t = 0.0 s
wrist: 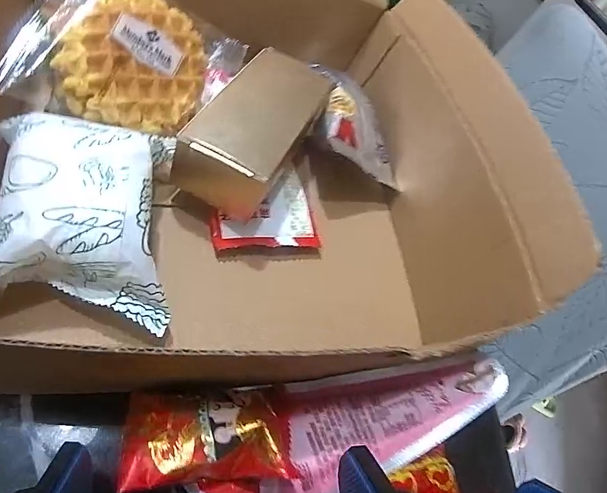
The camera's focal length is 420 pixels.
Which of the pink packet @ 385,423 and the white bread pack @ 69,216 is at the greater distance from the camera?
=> the pink packet
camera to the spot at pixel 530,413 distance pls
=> 1295 mm
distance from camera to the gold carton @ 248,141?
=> 183 mm
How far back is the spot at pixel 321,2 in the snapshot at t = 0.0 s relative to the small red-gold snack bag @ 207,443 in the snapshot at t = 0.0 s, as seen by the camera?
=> 137 mm
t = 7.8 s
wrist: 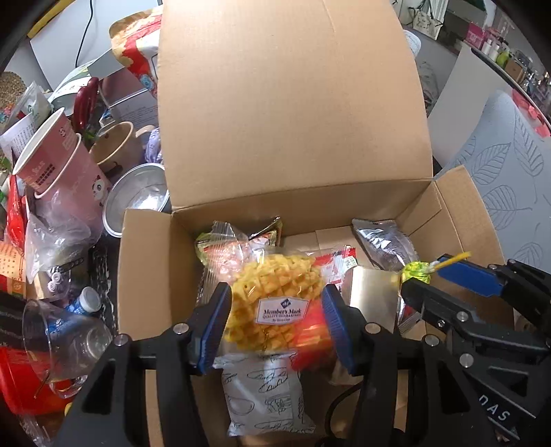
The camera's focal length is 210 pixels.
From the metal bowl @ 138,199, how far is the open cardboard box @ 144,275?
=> 170 mm
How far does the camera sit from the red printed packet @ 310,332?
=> 150 mm
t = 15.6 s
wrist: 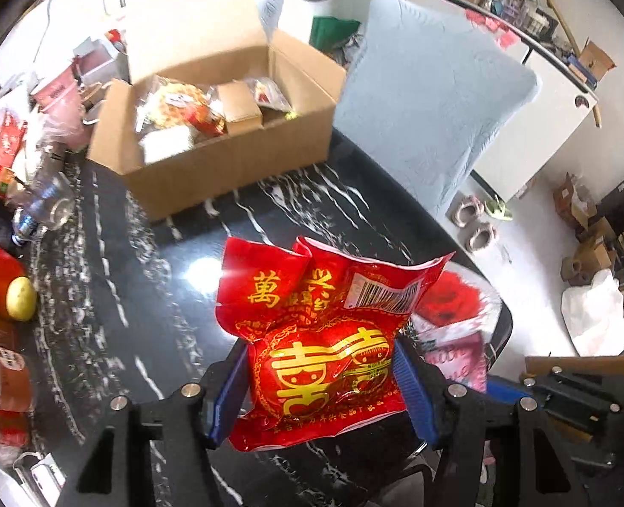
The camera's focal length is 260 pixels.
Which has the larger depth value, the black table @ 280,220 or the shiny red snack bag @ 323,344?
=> the black table
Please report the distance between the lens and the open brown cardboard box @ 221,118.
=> 289 mm
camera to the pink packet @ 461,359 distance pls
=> 106 mm
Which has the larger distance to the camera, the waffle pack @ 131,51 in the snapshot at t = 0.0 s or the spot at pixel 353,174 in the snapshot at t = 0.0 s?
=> the spot at pixel 353,174 in the snapshot at t = 0.0 s
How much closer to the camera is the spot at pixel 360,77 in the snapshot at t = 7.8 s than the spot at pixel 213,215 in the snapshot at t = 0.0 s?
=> 85 mm
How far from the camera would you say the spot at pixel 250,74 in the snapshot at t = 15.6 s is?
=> 366 mm
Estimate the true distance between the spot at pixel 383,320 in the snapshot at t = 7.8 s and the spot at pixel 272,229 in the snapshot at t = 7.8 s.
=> 123 mm
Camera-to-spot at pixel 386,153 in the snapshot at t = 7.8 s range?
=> 144 mm
